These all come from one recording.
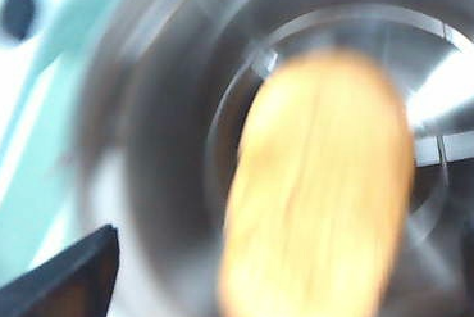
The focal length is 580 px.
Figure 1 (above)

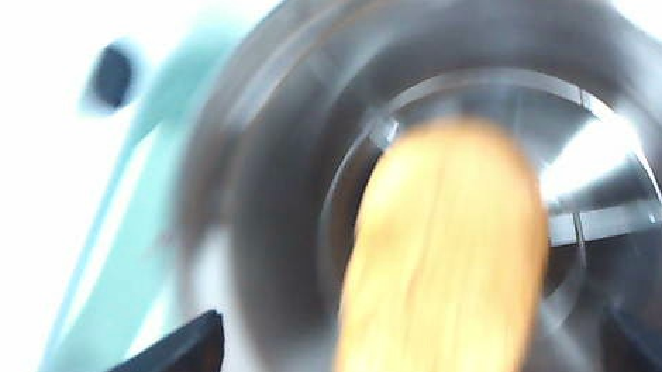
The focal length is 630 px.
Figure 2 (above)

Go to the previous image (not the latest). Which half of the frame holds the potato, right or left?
right
